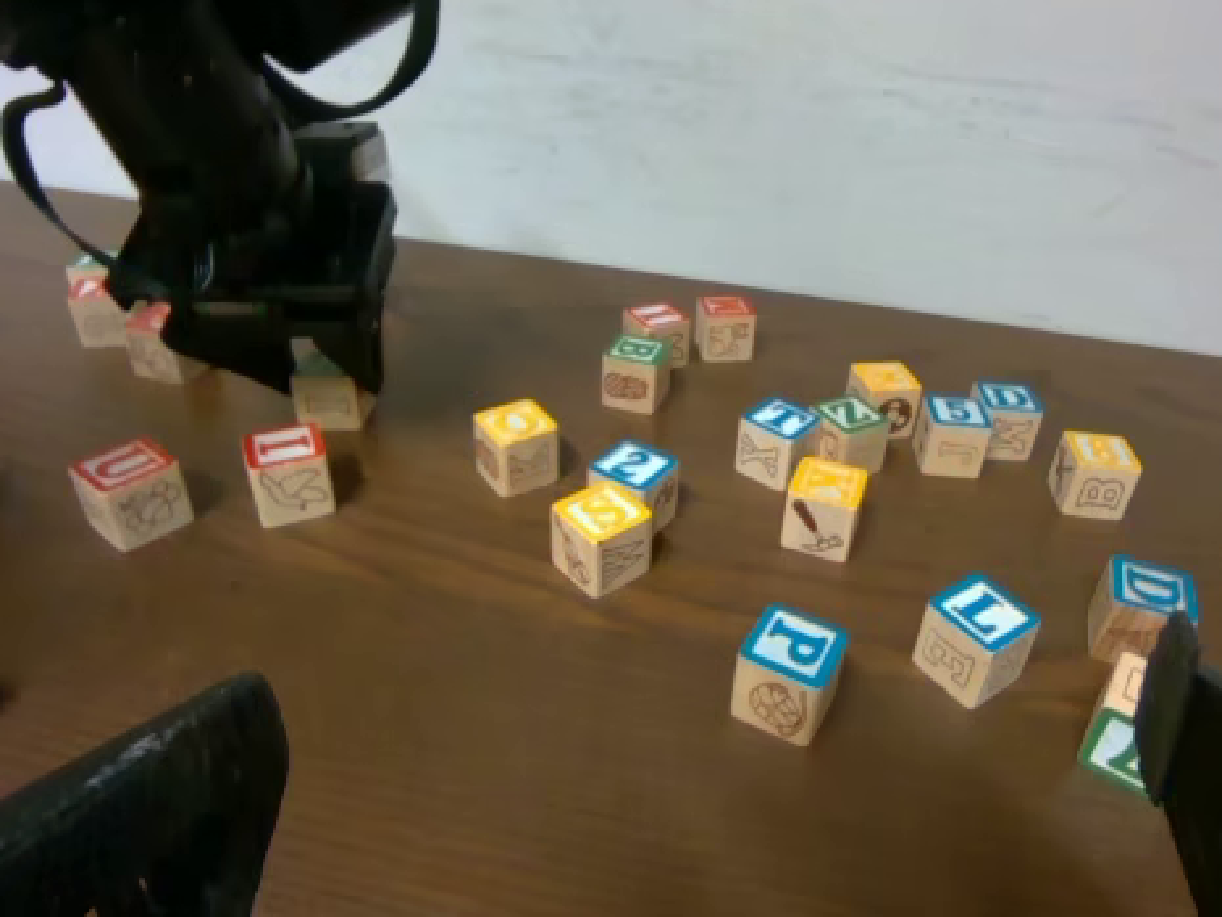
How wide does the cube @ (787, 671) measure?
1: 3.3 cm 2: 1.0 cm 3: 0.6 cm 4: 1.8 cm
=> 1
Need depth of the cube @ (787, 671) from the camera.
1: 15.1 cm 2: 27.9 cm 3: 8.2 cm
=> 2
